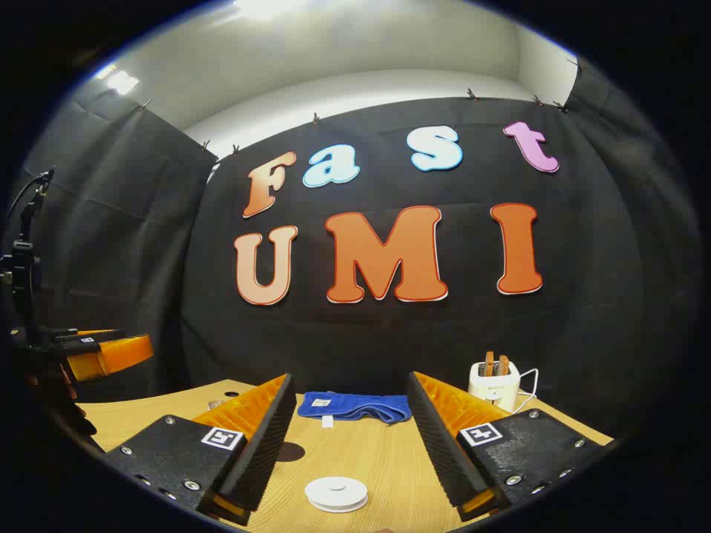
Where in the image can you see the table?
(381, 460)

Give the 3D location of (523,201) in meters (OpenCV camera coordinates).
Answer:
(0.517, -0.227, 0.563)

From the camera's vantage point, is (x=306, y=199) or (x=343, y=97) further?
(x=343, y=97)

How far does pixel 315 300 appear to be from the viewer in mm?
744

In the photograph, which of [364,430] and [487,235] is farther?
[487,235]

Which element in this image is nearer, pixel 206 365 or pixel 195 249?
pixel 206 365

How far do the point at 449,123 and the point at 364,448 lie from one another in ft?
4.066

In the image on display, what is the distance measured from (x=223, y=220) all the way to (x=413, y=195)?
0.878 m

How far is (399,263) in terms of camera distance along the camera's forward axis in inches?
26.81

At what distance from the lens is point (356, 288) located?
708 mm

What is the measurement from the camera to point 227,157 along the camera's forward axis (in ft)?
4.103

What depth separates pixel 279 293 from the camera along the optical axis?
2.549ft

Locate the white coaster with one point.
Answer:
(335, 492)

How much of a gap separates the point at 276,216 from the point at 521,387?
1.112 metres

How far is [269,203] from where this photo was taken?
92.7 cm

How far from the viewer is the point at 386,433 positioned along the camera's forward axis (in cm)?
44.3

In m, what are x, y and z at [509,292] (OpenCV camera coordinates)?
(0.426, 0.079, 0.548)

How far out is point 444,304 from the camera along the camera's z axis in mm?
616

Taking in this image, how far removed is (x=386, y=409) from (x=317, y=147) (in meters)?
1.177
